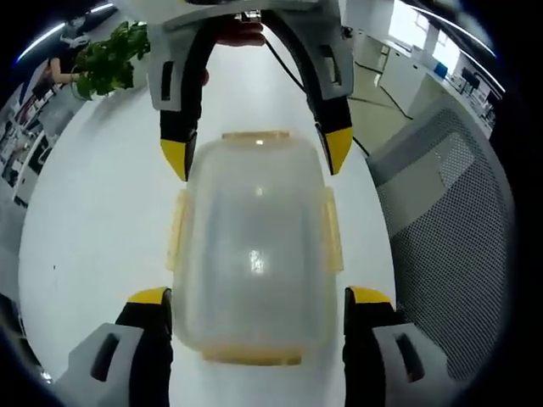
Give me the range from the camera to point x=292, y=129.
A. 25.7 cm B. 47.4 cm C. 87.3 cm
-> A
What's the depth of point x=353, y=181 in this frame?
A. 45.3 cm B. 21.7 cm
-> B
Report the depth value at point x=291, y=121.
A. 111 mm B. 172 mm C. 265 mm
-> C
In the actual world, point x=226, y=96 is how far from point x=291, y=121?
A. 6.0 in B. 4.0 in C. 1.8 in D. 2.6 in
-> A
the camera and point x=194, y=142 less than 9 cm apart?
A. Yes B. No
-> B
